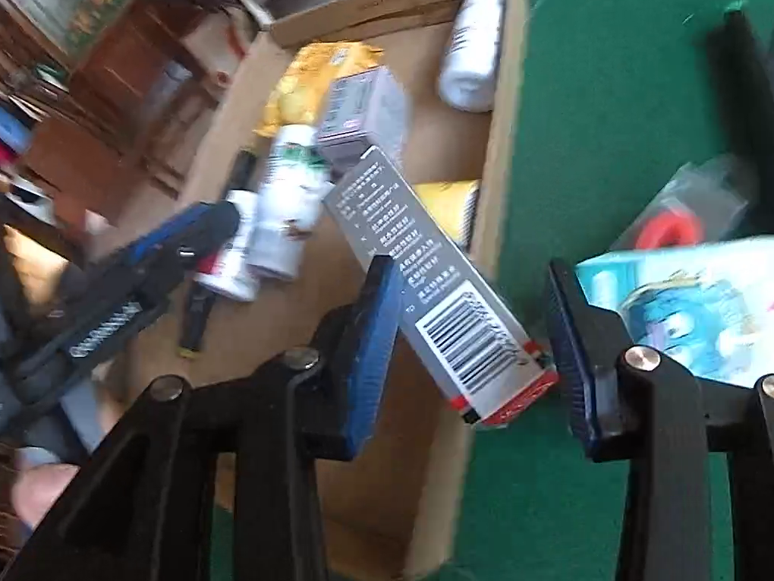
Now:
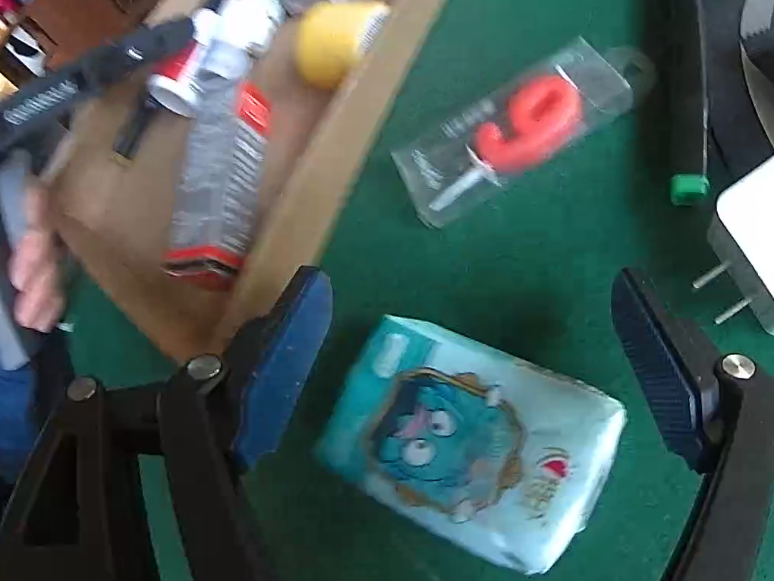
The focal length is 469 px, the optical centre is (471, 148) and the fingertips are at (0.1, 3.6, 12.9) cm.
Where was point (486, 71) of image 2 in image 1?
[583, 213]
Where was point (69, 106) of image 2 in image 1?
[134, 327]
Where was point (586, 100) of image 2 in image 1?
[707, 232]
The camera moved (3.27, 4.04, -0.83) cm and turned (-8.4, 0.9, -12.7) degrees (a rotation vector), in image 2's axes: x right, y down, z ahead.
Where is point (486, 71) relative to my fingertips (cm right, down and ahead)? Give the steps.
Same point in image 1: (583, 213)
Lens distortion: small
Without the rotation = (583, 213) rotated by (8.4, -0.9, 12.7) degrees = (565, 166)
Disparity in y = 166 - 71 = 95 px
Pixels from centre = 166 - 148 = 18 px
Depth = (focal length × move down - pixels from centre × move ahead) / disparity = (469 × 4.04 - 18 × (-0.83)) / 95 = (1894.76 - (-14.94)) / 95 = 1909.7 / 95 = 20.1 cm
Right of the camera = (x - centre x) × depth / focal length = (486 - 471) × 20.1 / 469 = 0.6 cm
Down from the camera = (y - centre y) × depth / focal length = (71 - 148) × 20.1 / 469 = -3.3 cm
Offset = (right, down, depth) - fingertips = (0.6, -3.3, 20.1) - (0.1, 3.6, 12.9) = (0.5, -6.9, 7.2) cm
Between the fingers? no
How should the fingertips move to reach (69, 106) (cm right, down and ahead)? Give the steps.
Same point in image 1: (134, 327)
Lens distortion: too large to triangulate
Depth by eye ≈ 13.2 cm
Right of the camera ≈ -15.7 cm
Down from the camera ≈ -1.6 cm
Offset = (right, down, depth) - fingertips = (-15.7, -1.6, 13.2) - (0.1, 3.6, 12.9) = (-15.8, -5.2, 0.3) cm
Between the fingers? no
